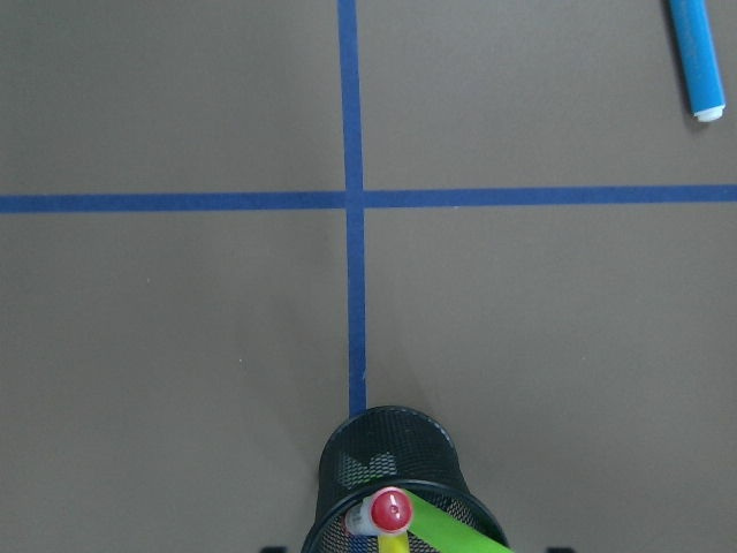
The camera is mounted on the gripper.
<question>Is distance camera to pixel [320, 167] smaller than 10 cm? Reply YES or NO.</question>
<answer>NO</answer>
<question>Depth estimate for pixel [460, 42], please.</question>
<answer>Around 29.3 cm</answer>
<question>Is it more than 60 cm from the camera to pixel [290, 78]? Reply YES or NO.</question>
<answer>NO</answer>
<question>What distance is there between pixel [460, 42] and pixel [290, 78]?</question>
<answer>Around 9.6 cm</answer>
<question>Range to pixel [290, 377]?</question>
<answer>Around 31.0 cm</answer>
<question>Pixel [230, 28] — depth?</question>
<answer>Around 28.9 cm</answer>
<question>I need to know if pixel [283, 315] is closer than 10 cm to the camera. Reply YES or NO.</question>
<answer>NO</answer>
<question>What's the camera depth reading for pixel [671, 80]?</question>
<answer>Around 29.9 cm</answer>
